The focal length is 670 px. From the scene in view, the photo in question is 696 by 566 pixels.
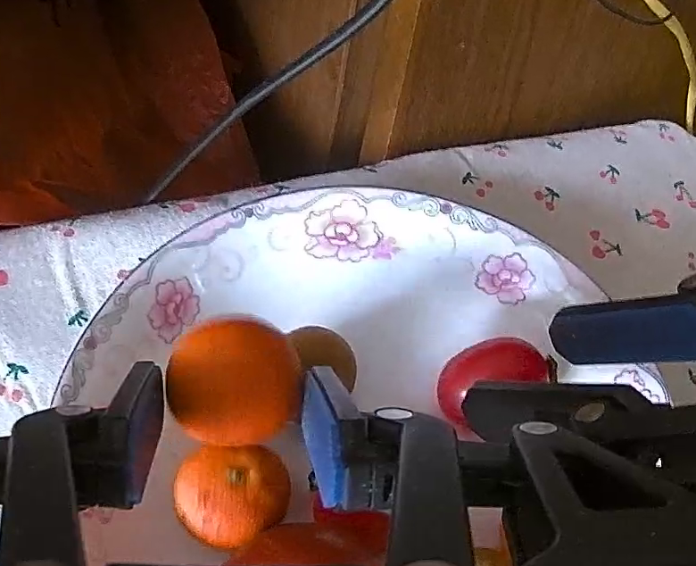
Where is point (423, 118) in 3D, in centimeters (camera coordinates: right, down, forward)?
(3.1, -6.5, 25.9)

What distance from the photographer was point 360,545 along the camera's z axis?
14.9cm

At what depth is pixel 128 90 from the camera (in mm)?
299

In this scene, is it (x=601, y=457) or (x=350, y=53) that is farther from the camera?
(x=350, y=53)

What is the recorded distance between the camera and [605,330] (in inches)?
6.99

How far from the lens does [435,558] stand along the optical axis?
6.8 cm

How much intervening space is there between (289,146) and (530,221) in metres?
0.143

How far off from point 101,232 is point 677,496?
0.645 ft

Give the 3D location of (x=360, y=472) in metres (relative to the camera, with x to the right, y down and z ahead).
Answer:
(0.003, 0.032, 0.111)

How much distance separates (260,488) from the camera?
0.529ft

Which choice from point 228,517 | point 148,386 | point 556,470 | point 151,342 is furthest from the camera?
point 151,342

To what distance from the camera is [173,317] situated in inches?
7.78

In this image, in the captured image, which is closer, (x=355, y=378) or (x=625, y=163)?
(x=355, y=378)

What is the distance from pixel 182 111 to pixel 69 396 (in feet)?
0.634

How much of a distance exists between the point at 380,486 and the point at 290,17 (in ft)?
0.841

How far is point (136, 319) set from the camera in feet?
0.613

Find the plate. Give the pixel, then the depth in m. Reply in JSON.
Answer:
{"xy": [408, 230], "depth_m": 0.225}

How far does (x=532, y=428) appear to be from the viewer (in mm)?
106
